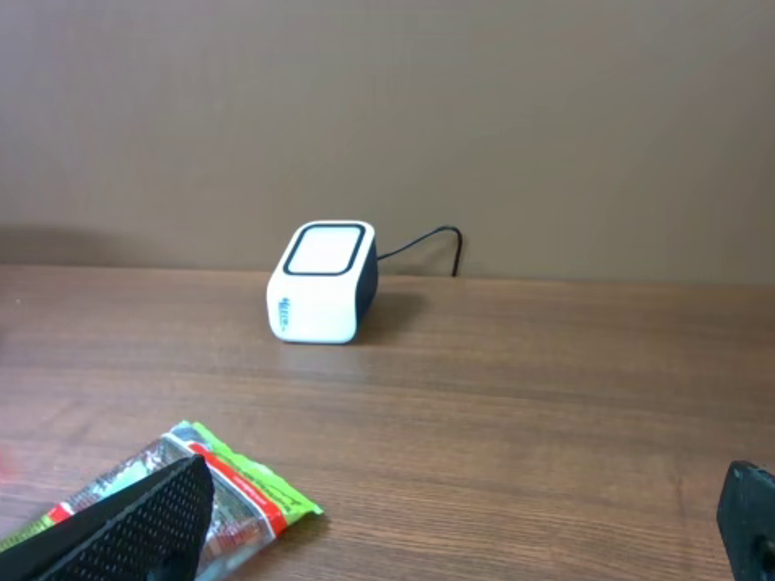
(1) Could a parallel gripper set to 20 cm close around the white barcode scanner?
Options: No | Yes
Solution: Yes
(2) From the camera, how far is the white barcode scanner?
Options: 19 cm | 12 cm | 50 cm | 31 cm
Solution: 50 cm
